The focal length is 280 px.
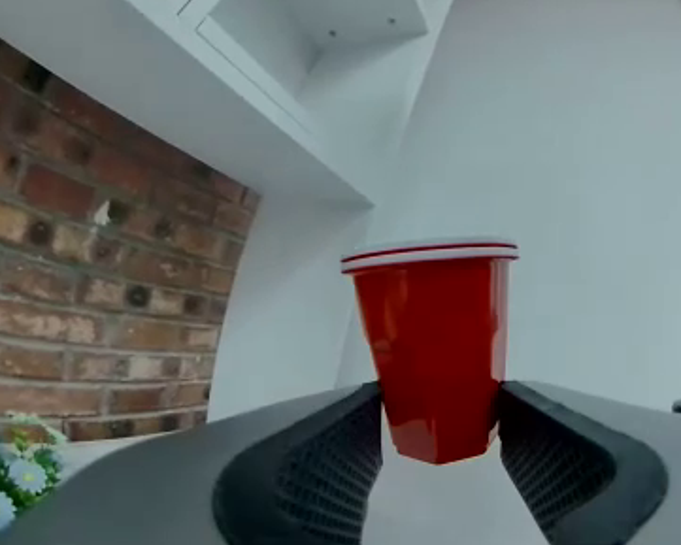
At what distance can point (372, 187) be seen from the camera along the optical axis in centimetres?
36.2

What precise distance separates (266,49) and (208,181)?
0.814 feet

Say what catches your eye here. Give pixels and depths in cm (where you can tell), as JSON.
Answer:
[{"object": "red plastic cup", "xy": [431, 351], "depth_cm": 8.8}, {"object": "brick wall", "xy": [14, 227]}]

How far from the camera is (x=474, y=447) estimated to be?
3.50 inches

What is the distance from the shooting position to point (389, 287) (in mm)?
89

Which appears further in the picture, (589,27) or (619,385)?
(589,27)

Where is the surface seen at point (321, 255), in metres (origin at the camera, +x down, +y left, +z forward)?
(-0.023, 0.026, 0.409)

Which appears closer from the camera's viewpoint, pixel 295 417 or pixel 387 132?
pixel 295 417

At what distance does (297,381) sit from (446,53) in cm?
100.1

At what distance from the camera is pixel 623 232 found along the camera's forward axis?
39.6 cm

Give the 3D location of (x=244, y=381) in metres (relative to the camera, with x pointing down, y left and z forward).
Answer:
(0.171, 0.158, 0.463)

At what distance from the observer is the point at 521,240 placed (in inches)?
20.92

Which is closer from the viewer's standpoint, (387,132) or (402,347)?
(402,347)

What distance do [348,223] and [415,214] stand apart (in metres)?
0.357

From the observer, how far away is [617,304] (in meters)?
0.392

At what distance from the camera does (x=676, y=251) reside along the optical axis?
0.319m

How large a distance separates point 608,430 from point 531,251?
595 millimetres

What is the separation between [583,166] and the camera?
0.460 m
